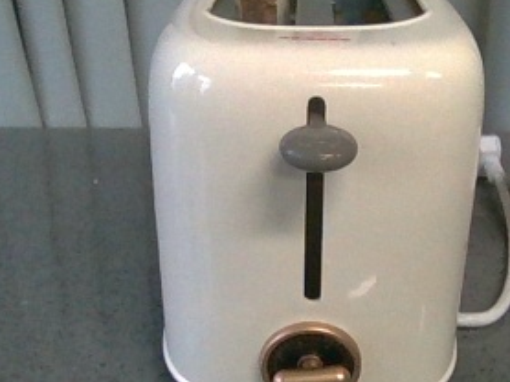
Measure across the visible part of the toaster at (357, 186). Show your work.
Physical span ≈ 11.7 cm
Edges: (155, 186), (474, 186)
Span in pixels = 474 - 155 = 319 px
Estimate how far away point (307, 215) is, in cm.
25.1
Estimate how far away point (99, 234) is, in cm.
46.7
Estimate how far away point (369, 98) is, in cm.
23.7
